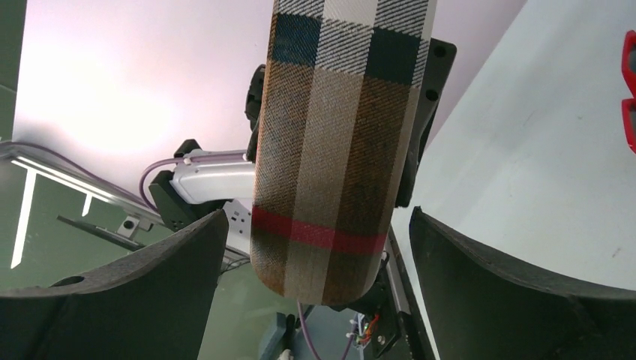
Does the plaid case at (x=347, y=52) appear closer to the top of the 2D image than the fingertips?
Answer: Yes.
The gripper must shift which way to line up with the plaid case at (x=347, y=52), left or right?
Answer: Right, that's it.
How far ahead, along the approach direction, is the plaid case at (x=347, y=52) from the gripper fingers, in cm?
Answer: Something like 1.8 cm.
